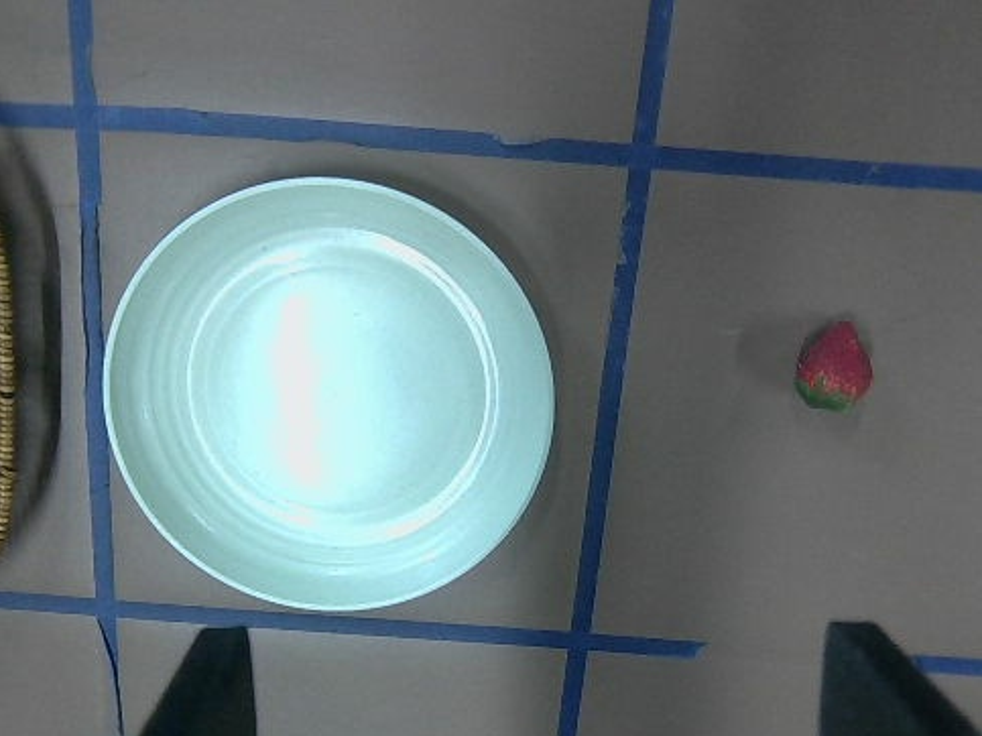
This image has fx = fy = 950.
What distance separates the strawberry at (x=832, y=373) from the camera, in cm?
40.6
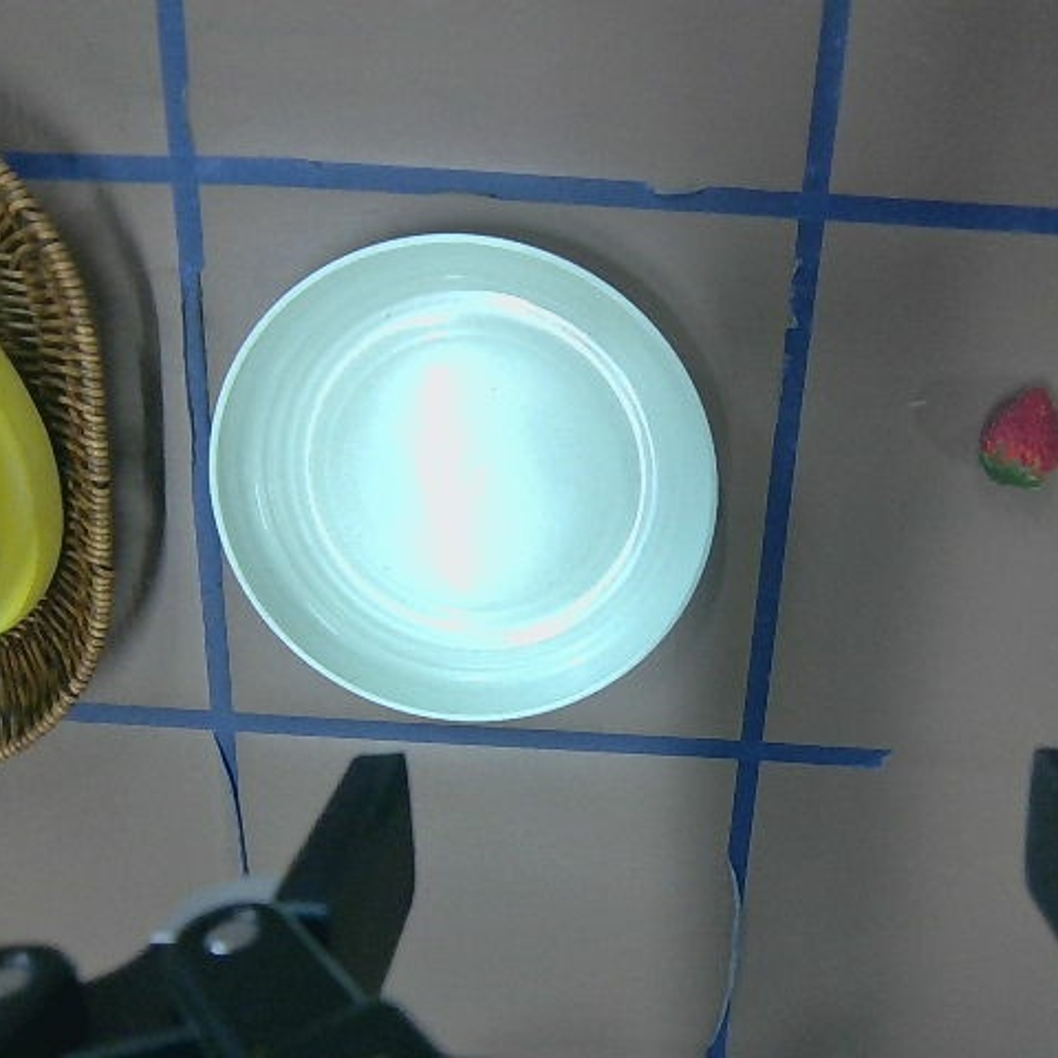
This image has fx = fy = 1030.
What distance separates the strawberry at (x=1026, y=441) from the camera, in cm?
39.2
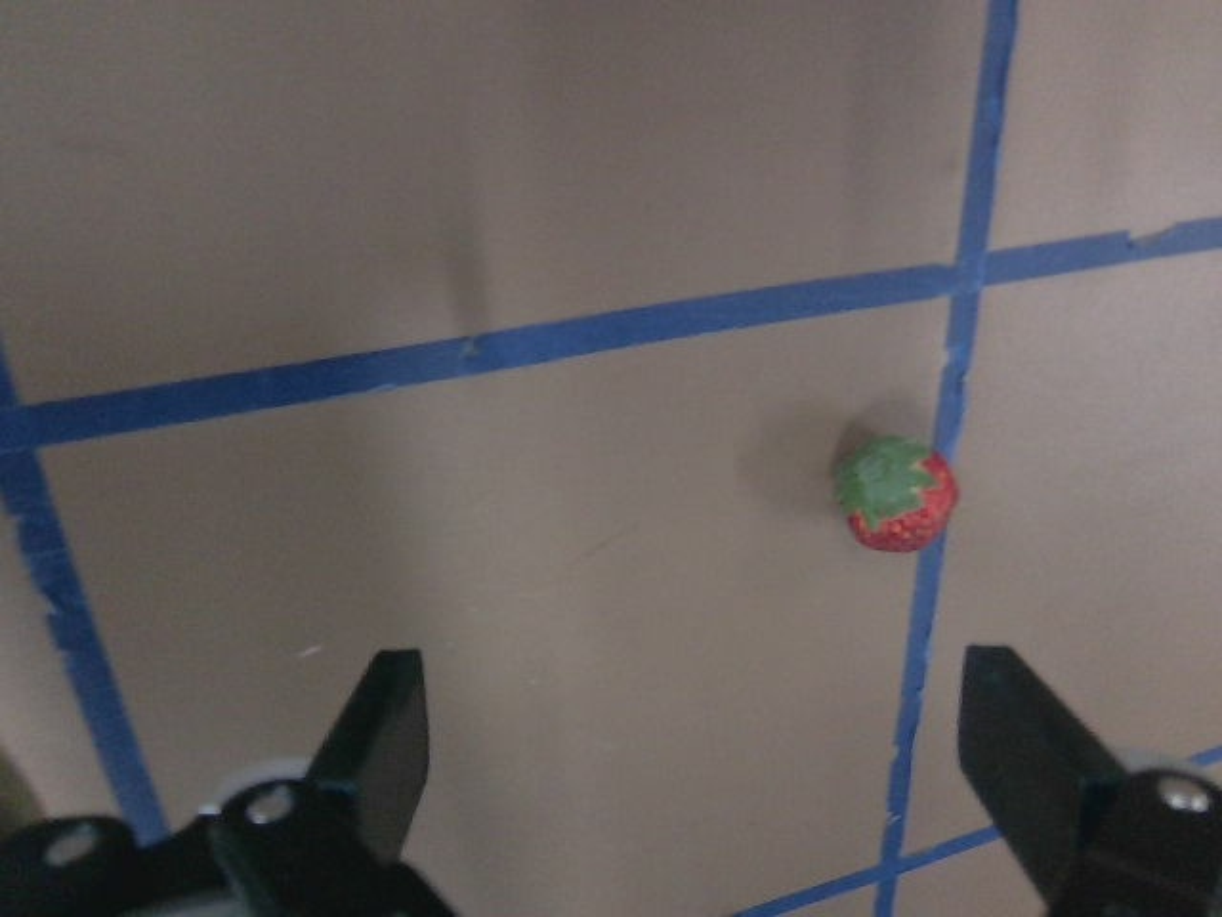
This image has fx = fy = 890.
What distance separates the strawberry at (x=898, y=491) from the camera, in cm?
23.6
